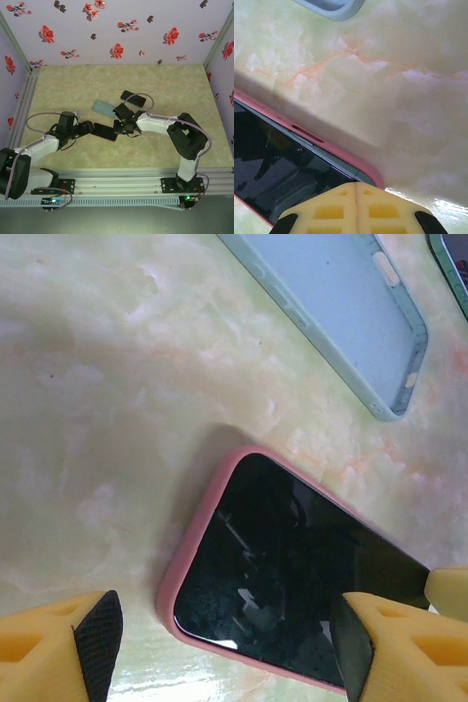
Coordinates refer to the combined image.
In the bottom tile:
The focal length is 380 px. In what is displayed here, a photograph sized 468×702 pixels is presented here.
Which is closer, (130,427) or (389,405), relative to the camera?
(130,427)

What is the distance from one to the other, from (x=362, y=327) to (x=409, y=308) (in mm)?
45

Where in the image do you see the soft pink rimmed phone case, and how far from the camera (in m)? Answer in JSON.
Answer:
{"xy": [192, 532], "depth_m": 0.130}

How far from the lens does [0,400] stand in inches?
4.18

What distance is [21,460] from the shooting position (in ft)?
0.36

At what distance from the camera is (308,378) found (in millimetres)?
182

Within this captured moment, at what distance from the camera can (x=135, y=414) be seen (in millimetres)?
130

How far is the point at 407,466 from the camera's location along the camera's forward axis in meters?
0.23

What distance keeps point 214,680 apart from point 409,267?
258mm

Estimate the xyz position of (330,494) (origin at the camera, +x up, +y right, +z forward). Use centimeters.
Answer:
(-1.2, 4.4, 17.9)

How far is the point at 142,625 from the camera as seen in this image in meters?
0.13

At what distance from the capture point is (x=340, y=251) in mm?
197

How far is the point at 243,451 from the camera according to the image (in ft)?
0.46

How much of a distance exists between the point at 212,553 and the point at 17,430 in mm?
72

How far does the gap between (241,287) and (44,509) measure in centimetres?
11.8

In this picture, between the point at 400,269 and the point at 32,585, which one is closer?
the point at 32,585

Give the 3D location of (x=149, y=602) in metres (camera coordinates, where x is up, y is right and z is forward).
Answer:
(-0.046, -0.029, 0.130)

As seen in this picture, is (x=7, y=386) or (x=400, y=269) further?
(x=400, y=269)

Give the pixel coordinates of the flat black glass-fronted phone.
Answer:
(291, 575)
